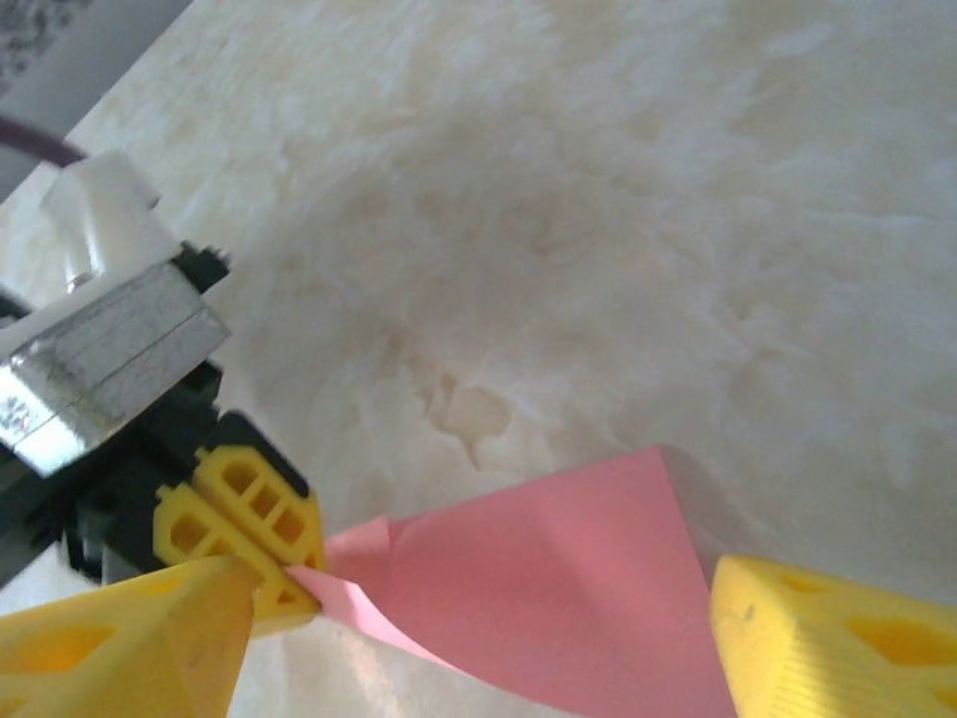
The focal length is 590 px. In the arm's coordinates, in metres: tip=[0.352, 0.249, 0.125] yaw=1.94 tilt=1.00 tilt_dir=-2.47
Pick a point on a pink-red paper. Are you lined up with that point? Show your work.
Pink-red paper: pixel (557, 587)
Spot straight below the gripper: (630, 627)
Gap right in the picture ≈ -0.023 m
Gap up in the picture ≈ 0.013 m
Picture right, in the arm's axes = (cos(yaw), sin(yaw)) = (cos(1.94), sin(1.94)) = (-0.361, 0.933)
Picture up, in the arm's axes = (-sin(yaw), cos(yaw)) = (-0.933, -0.361)
Move = gap right × picture right + gap up × picture up = -0.023 × (-0.361, 0.933) + 0.013 × (-0.933, -0.361) = (-0.004, -0.026) m
Goal = tip + move = (0.352, 0.249) + (-0.004, -0.026) = (0.348, 0.223) m
Length of the move = √((-0.004)² + (-0.026)²) = 0.026 m
Lined up (within 0.02 m)? 0.026 ≥ 0.02, so no
